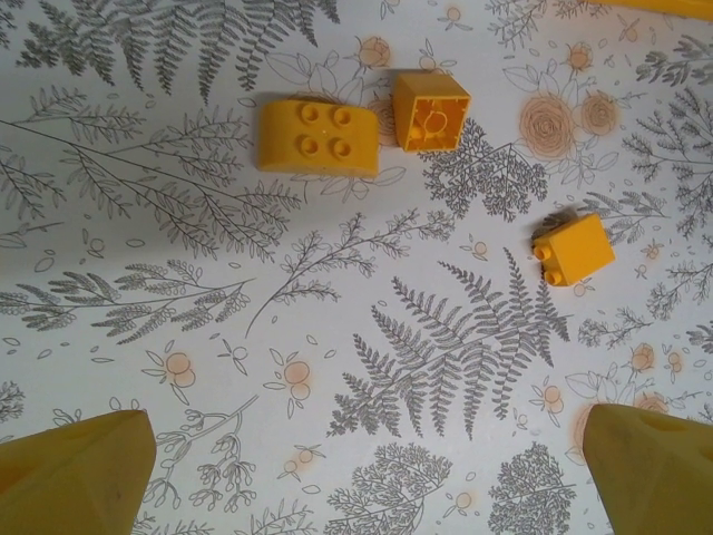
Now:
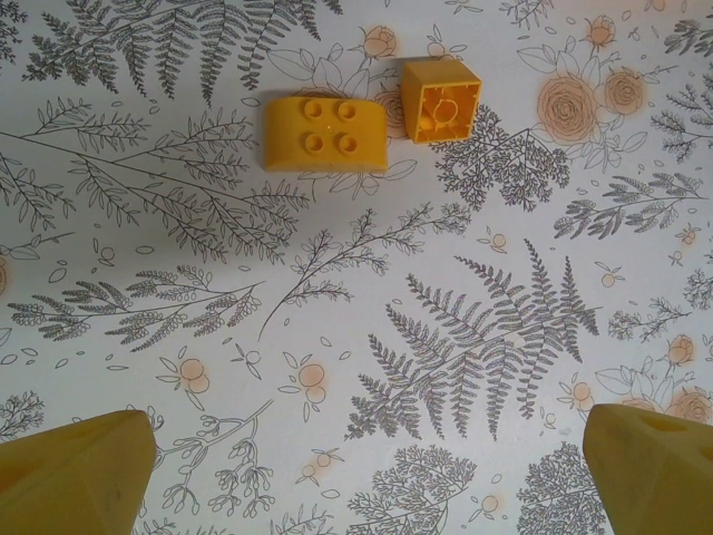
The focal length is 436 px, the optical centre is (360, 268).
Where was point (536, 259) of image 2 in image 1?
[514, 267]
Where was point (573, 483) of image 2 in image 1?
[541, 481]
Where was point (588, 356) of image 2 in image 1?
[559, 360]
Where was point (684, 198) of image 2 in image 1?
[650, 216]
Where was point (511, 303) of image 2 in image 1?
[490, 308]
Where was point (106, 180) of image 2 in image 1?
[98, 171]
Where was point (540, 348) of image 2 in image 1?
[515, 352]
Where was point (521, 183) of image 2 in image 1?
[503, 194]
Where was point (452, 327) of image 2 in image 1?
[434, 329]
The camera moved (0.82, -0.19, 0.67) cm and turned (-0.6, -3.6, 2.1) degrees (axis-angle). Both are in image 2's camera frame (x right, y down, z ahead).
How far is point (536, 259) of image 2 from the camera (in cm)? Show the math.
In image 1: (514, 267)
Lens distortion: small
Corrected for the turn = (514, 267) rotated by (0.6, 3.6, -2.1) degrees = (545, 256)
Shift in x = 545 - 536 = 9 px, too small to triangulate
Depth ≈ 24.6 cm
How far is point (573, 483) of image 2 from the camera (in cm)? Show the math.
In image 1: (541, 481)
Lens distortion: small
Corrected for the turn = (541, 481) rotated by (0.6, 3.6, -2.1) degrees = (581, 474)
Shift in y = 474 - 483 = -9 px, too small to triangulate
Depth ≈ 24.5 cm
